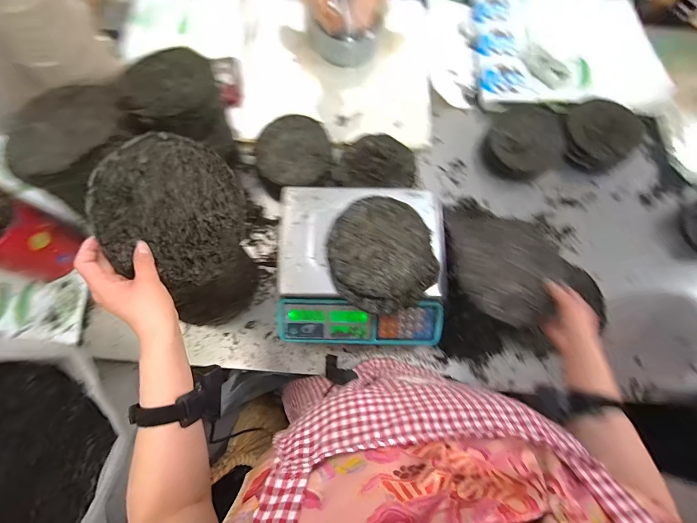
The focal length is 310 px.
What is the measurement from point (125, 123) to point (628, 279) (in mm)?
1193

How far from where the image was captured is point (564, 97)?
903 millimetres

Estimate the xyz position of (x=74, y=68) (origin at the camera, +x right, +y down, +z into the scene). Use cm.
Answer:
(-53.2, -37.5, 60.4)

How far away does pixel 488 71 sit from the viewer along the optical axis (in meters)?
0.91

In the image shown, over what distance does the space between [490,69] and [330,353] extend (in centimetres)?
92.2

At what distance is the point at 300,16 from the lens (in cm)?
102.7

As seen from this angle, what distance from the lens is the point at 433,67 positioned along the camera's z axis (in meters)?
0.94

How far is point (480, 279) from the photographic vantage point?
1.751ft

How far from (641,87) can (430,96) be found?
2.044ft

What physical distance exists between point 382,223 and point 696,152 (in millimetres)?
1006

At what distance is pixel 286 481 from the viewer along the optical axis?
0.22 meters

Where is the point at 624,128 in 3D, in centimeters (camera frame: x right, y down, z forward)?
(75.6, -36.4, 84.8)

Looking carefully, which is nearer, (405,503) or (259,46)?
(405,503)

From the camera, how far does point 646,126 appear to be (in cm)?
85.3

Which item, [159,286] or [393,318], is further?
[393,318]

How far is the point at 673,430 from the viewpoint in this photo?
698 millimetres

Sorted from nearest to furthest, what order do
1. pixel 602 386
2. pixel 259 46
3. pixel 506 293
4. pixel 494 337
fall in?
pixel 602 386, pixel 506 293, pixel 494 337, pixel 259 46

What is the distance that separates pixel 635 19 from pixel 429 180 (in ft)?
2.58

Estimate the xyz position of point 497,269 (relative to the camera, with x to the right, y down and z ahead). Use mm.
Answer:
(261, 14, 542)

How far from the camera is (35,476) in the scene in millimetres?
702

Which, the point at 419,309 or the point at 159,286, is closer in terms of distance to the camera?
the point at 159,286

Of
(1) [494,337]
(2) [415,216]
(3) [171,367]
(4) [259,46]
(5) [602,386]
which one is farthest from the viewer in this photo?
(4) [259,46]

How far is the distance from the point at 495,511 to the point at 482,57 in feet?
3.71
